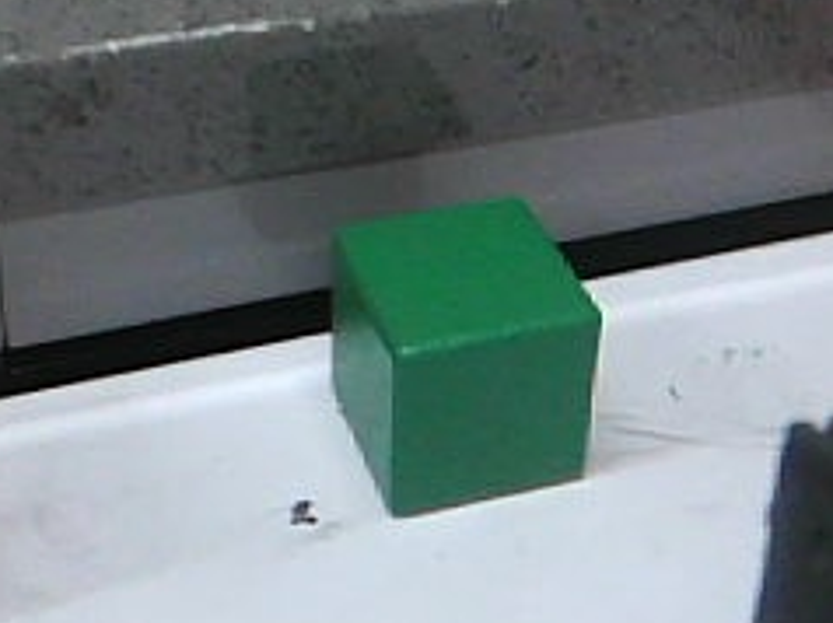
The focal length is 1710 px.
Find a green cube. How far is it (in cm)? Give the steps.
Position in the image: (463, 313)
Edge pixels: (436, 211), (499, 494)
Size in pixels = √((499 - 436)² + (494 - 211)²) = 290 px
Physical size ≈ 6.6 cm
Distance = focal length · physical size / size in pixels = 1710 · 6.6 / 290 = 38.9 cm
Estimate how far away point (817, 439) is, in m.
0.106
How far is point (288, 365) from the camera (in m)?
0.433
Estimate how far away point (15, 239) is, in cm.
39.8
